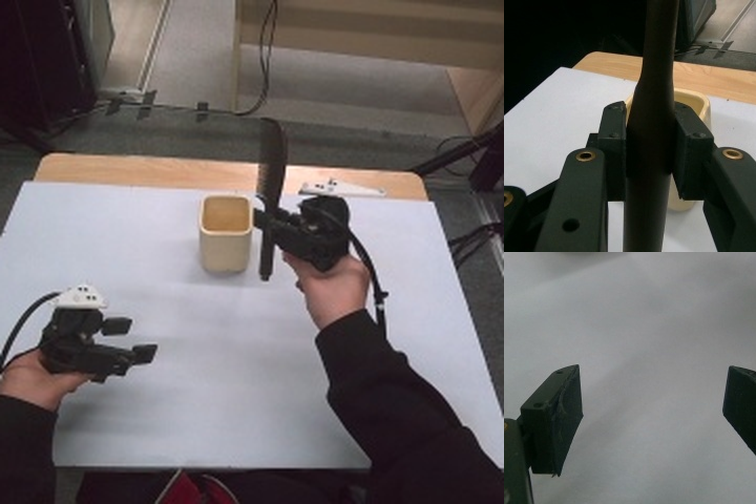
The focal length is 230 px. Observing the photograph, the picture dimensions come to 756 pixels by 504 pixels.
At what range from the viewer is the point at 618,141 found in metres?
0.077

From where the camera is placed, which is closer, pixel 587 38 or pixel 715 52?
pixel 587 38

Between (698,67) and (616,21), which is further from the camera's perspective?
(616,21)

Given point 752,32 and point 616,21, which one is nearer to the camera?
point 616,21

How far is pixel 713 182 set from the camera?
0.238ft

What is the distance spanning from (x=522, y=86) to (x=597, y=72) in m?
0.692

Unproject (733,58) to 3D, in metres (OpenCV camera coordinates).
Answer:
(0.669, -0.439, 1.473)

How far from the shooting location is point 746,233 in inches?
2.01

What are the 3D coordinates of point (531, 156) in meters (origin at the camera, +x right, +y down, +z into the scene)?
(-0.162, 0.051, 0.374)

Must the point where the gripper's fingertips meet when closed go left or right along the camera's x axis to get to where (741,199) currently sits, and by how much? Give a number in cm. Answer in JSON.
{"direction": "right", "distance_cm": 1.8}

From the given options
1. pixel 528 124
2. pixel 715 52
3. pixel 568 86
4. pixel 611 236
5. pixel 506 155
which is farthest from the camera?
pixel 715 52

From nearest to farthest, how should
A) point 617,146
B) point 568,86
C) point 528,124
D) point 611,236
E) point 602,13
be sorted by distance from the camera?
point 617,146 < point 611,236 < point 528,124 < point 568,86 < point 602,13

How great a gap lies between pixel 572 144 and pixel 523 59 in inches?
33.44

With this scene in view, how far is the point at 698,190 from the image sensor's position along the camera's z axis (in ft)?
0.268

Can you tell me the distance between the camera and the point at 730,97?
376 millimetres

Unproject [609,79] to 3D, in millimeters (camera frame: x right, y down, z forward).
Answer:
(-42, -96, 467)

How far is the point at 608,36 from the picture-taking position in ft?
4.738

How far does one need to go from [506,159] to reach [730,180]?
1.318 feet

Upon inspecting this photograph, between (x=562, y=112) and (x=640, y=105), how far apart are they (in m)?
0.373

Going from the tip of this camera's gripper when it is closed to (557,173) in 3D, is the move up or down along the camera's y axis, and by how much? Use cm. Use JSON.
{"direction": "down", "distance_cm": 6.4}

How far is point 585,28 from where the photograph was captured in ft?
4.373

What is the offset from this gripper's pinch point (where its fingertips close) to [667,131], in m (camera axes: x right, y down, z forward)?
(0.006, -0.004, -0.025)

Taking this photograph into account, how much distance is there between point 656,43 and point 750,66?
5.016 ft

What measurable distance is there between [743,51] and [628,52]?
2.499 feet

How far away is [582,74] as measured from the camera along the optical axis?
0.502m

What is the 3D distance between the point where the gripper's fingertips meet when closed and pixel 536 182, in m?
0.279

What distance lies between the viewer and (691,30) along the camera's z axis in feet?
5.148
